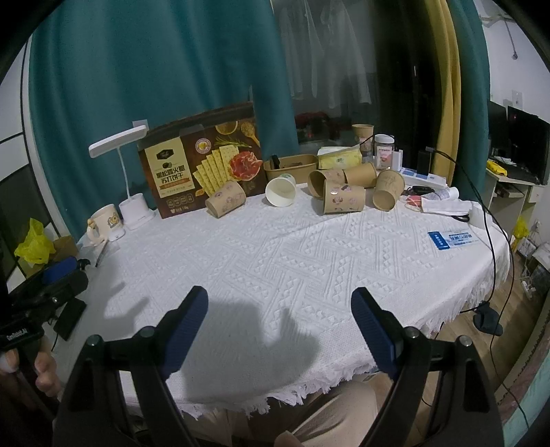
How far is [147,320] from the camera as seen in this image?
0.272 metres

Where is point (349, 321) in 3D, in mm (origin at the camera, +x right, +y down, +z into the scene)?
(92, 116, 242)

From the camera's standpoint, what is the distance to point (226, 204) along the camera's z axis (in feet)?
1.657

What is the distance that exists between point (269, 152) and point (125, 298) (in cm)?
58.4

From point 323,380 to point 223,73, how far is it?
0.769 m

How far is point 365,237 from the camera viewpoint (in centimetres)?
37.2

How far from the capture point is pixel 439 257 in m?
0.290

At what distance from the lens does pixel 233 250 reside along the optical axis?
403mm

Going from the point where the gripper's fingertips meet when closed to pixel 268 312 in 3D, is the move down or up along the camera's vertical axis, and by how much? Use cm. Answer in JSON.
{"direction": "down", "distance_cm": 7.4}

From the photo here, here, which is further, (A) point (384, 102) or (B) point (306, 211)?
(A) point (384, 102)

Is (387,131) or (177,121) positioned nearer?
(177,121)

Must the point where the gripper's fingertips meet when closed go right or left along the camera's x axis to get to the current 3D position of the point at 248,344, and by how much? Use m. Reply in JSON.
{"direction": "left", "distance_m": 0.037}

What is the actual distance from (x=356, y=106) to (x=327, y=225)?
1209mm

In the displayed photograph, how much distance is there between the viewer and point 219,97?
562mm

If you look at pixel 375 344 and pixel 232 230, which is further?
pixel 232 230

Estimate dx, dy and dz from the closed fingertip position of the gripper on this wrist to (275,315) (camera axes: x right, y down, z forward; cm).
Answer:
(-0.3, 7.7, 13.9)

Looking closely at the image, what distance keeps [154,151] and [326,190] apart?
1.486 ft

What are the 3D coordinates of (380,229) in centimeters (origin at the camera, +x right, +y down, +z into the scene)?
(20.5, -0.3, 38.4)

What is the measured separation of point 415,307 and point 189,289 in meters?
0.353

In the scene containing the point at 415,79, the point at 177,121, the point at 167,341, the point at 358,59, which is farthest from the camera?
the point at 358,59

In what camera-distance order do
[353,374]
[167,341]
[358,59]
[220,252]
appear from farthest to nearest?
[358,59]
[220,252]
[353,374]
[167,341]

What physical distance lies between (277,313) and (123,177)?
68.0cm

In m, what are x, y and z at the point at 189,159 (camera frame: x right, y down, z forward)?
(-0.233, -0.192, 0.505)

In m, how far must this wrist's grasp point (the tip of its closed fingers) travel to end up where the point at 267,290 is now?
0.187

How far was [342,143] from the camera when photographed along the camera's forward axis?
3.692 feet

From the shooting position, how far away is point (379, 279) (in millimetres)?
287

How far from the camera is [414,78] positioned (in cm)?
71.3
